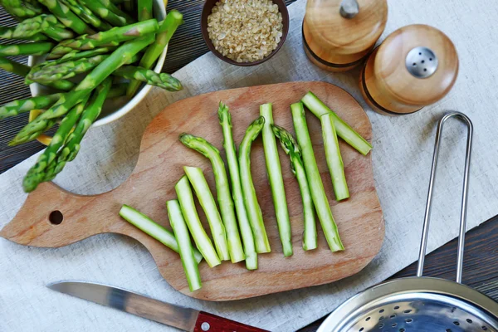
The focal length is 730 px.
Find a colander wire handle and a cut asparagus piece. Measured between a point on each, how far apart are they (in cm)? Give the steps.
Colander wire handle: pixel (463, 195), depth ≈ 57.3 cm
Cut asparagus piece: pixel (238, 193), depth ≈ 57.2 cm
Offset in the image plane ≈ 17.7 cm
Depth offset = 57.3 − 57.2 = 0.1 cm
Straight-line distance = √(offset in the image plane² + depth offset²) = √(17.7² + 0.1²) = 17.7 cm
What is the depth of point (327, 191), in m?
0.581
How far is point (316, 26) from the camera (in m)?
0.536
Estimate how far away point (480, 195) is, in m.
0.600
